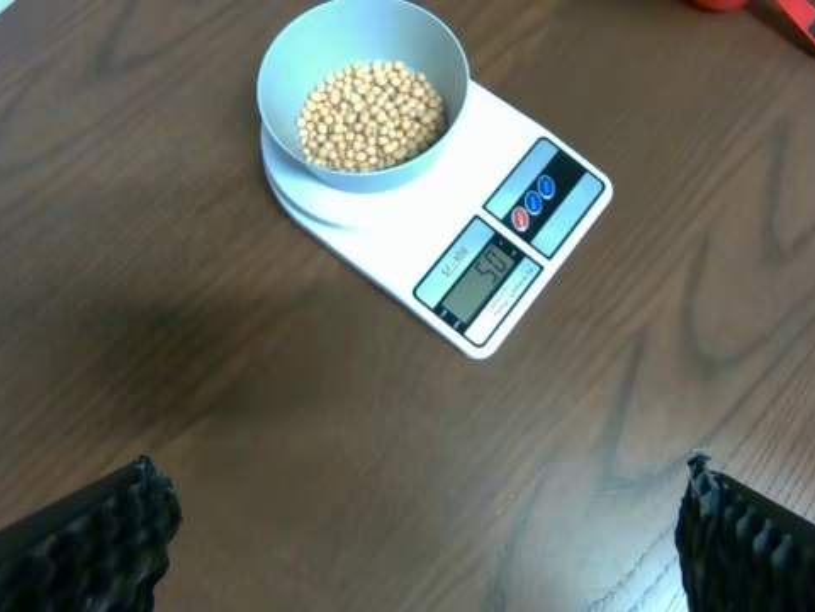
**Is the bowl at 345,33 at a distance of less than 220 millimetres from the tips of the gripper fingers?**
No.

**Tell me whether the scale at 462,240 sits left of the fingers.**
No.

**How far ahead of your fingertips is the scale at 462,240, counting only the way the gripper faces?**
260 millimetres.

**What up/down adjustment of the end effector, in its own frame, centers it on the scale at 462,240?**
43 millimetres down.

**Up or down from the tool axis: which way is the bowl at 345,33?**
Up.

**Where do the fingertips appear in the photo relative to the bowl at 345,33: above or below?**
Below.

